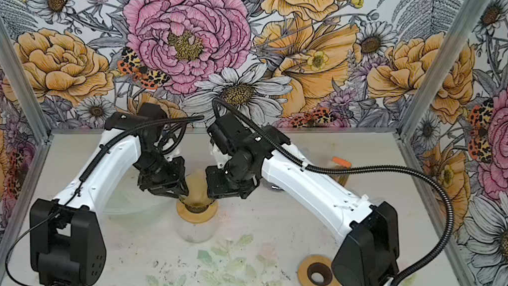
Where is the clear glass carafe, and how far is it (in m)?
(195, 233), 1.005 m
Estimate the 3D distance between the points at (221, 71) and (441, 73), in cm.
62.9
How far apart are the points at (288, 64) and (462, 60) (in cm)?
45.8
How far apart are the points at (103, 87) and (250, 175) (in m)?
0.643
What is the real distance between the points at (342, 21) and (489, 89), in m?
0.391
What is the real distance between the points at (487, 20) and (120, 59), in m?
0.947
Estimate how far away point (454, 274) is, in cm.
94.1
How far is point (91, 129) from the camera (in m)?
1.293
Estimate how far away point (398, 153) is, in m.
1.210
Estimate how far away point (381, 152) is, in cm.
121.8
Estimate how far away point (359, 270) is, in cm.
55.1
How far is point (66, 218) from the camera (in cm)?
56.0
